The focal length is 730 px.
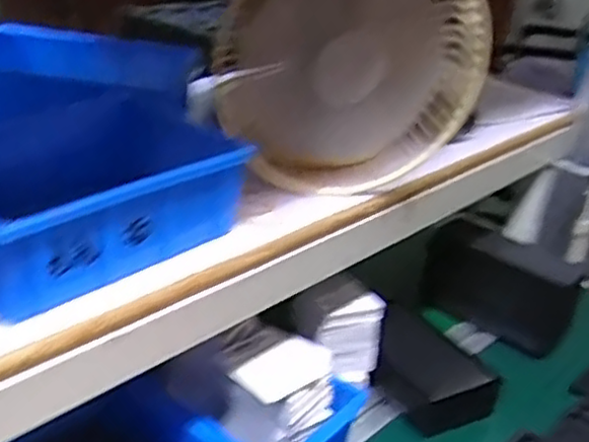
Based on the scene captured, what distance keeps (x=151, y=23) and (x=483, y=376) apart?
0.70m

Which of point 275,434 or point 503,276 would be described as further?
point 503,276

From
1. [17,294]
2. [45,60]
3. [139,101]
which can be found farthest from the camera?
[45,60]

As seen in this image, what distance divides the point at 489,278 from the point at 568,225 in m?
0.17

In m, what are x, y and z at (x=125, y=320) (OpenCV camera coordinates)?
(-0.100, 0.059, 0.419)

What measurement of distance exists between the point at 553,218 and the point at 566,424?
1.035 ft

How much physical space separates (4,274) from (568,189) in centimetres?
71.2

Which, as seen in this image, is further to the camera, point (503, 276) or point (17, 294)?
point (503, 276)

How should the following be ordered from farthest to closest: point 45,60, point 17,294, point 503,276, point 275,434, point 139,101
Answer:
1. point 503,276
2. point 45,60
3. point 275,434
4. point 139,101
5. point 17,294

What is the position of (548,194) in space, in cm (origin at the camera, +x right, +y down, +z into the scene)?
(30.5, -3.1, 90.9)

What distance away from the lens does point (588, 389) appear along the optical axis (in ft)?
2.55

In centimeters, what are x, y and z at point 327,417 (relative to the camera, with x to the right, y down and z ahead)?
(2.8, 16.4, 60.2)

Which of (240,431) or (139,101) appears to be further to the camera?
(240,431)

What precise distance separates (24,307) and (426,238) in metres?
0.53

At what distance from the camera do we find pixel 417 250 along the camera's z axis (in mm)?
828

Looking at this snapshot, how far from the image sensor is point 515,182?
925mm

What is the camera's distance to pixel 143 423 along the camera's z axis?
586mm

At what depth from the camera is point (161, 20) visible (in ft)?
3.57

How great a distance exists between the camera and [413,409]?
0.68 metres

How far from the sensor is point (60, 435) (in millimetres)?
585

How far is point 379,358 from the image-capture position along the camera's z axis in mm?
683

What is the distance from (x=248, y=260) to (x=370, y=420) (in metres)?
0.28

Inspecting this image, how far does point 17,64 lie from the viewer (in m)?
0.65
